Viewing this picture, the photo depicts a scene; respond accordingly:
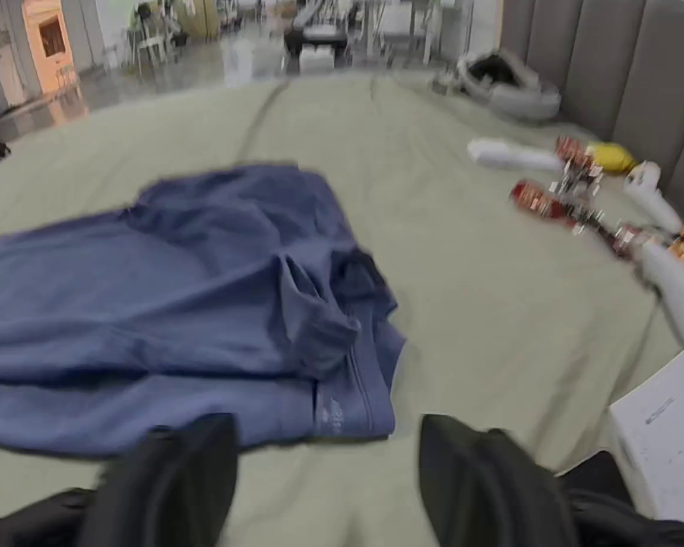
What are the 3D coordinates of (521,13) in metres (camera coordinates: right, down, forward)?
(0.457, -0.647, 0.606)

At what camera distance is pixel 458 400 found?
199mm

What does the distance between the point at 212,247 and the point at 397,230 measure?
16.9cm

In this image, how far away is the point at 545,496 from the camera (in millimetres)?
54

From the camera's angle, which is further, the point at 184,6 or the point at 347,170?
the point at 184,6

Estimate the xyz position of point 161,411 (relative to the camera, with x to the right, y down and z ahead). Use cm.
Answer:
(-11.2, 8.6, 18.0)

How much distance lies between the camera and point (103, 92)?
3.449 m

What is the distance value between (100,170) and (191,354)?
438 millimetres

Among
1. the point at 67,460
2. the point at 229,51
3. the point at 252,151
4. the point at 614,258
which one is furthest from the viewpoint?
the point at 229,51

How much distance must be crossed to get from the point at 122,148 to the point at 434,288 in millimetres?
571

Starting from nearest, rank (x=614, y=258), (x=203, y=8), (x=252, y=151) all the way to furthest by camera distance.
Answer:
(x=614, y=258) → (x=252, y=151) → (x=203, y=8)

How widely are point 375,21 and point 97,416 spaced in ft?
13.838

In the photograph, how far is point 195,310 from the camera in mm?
218

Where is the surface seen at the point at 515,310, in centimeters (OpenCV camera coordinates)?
(13.9, 2.9, 24.9)

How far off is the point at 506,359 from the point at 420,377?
0.217 feet

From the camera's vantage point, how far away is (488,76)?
2.229 feet

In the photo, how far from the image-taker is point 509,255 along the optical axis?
29.4 cm

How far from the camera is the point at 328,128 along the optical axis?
1.636 ft

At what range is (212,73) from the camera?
326.8cm

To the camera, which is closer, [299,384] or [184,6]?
[299,384]

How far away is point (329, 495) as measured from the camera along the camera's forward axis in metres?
0.159

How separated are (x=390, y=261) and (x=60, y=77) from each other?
775.3 cm
